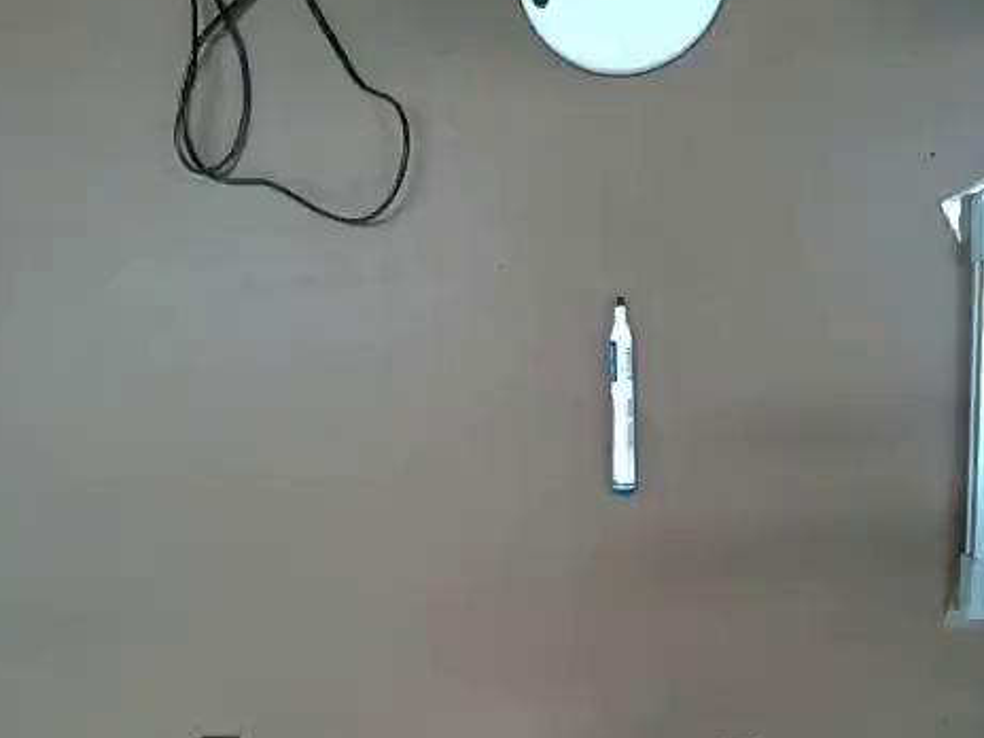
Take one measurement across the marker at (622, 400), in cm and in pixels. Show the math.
Real size ~ 13.5 cm
Opposite edges: (621, 297), (624, 492)
Size in the image = sqrt((624 - 621)**2 + (492 - 297)**2) = 195 px
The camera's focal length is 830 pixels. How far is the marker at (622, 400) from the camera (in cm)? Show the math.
Depth = focal length * real size / size in the image = 830 * 13.5 / 195 = 57.5 cm
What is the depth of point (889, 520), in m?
0.583
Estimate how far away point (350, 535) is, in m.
0.606
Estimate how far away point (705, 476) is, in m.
0.585
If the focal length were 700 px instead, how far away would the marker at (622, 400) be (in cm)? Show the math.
Depth = focal length * real size / size in the image = 700 * 13.5 / 195 = 48.5 cm
